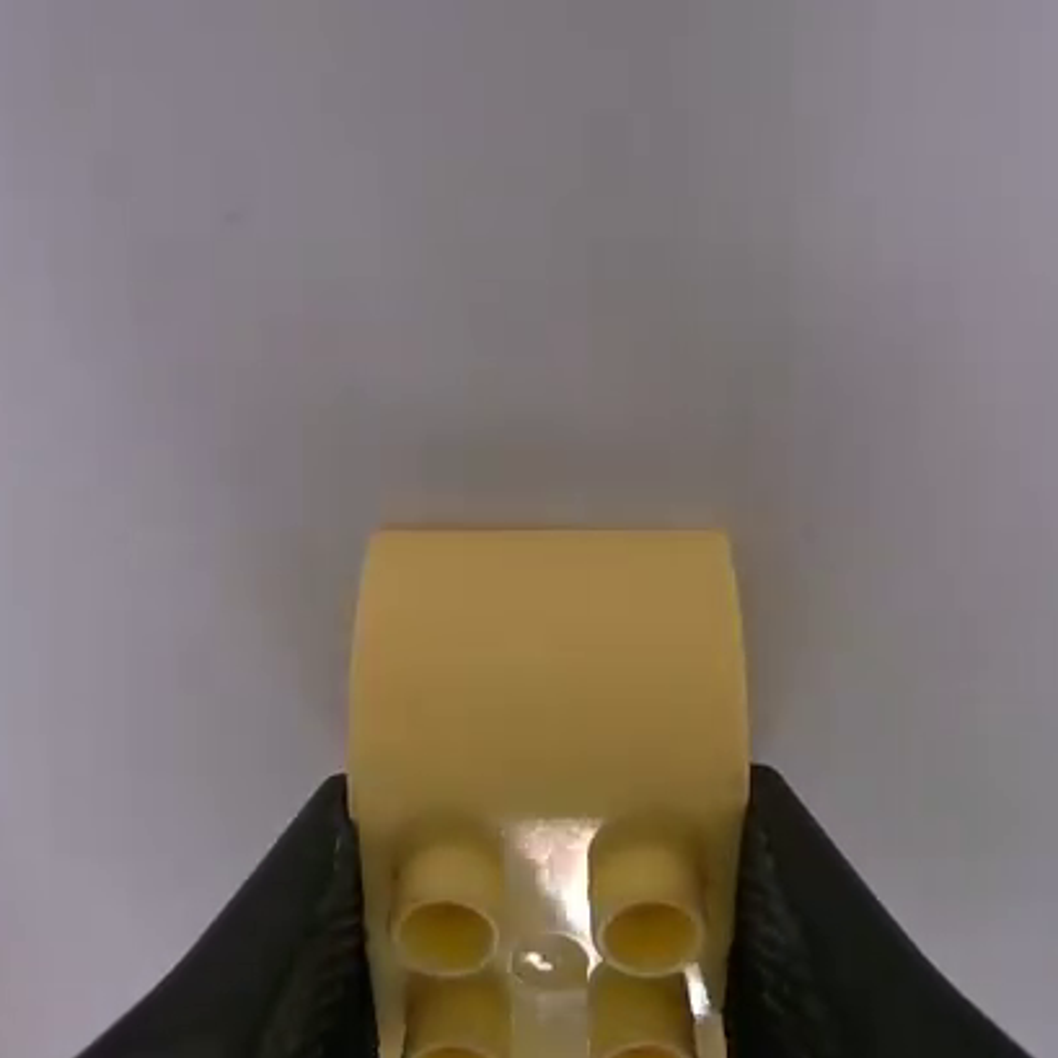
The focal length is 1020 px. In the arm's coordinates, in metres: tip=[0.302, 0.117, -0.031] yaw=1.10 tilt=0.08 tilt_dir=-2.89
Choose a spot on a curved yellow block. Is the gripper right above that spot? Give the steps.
Curved yellow block: pixel (547, 681)
Going straight down, the gripper lands at: (556, 829)
Offset right in the picture ~ -0.001 m
Offset up in the picture ~ 0.021 m
Picture right, in the arm's axes = (cos(yaw), sin(yaw)) = (cos(1.10), sin(1.10)) = (0.454, 0.891)
Picture up, in the arm's axes = (-sin(yaw), cos(yaw)) = (-0.891, 0.454)
Move = offset right * picture right + offset up * picture up = -0.001 * (0.454, 0.891) + 0.021 * (-0.891, 0.454) = (-0.019, 0.009) m
Goal = tip + move = (0.302, 0.117) + (-0.019, 0.009) = (0.283, 0.126) m
Length of the move = sqrt((-0.019)**2 + 0.009**2) = 0.021 m
Lined up (within 0.02 m)? 0.021 >= 0.02, so no
